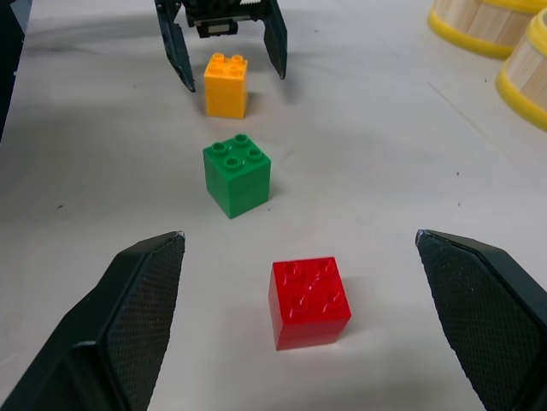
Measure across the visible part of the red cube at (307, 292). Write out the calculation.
Actual size ≈ 4.0 cm
Opposite edges: (303, 259), (315, 344)
Size in the image = sqrt((315 - 303)^2 + (344 - 259)^2) = 86 px
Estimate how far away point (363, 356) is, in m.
0.158
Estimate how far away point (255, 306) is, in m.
0.173
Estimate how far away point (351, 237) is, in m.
0.206
